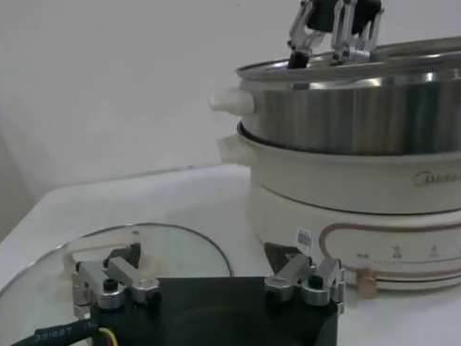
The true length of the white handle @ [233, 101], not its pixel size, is 4.9 centimeters.
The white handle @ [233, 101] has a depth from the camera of 33.2 centimeters.
